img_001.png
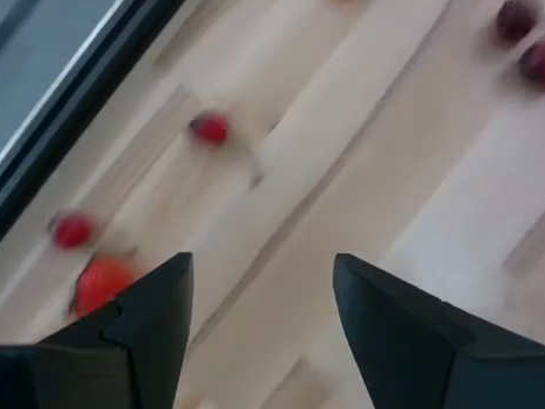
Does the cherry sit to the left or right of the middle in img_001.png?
left

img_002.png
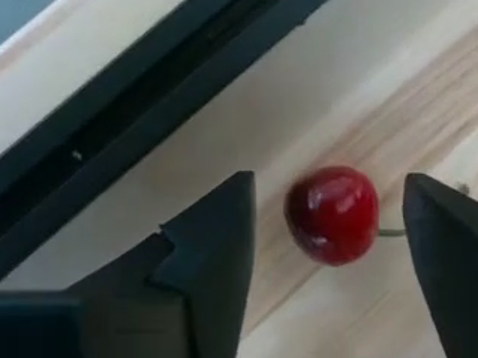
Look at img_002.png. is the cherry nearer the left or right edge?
right

